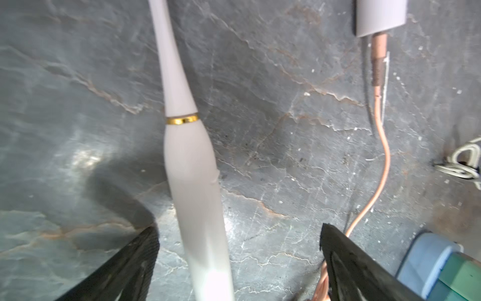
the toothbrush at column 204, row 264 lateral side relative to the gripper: Left
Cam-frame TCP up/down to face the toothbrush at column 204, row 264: Down
